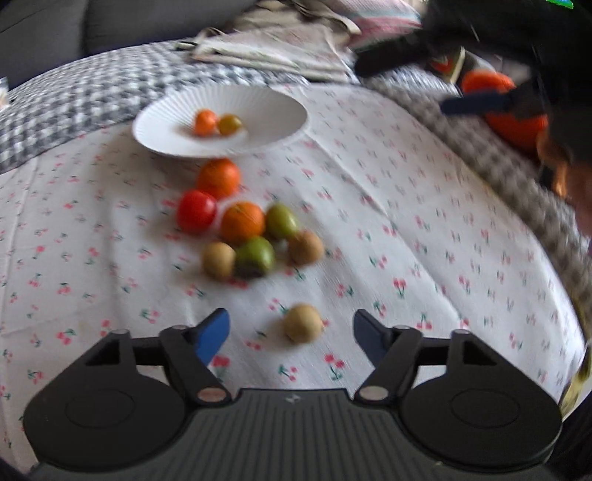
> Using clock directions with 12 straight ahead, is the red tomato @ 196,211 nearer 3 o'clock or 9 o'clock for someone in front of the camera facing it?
3 o'clock
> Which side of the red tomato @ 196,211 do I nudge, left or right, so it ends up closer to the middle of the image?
left
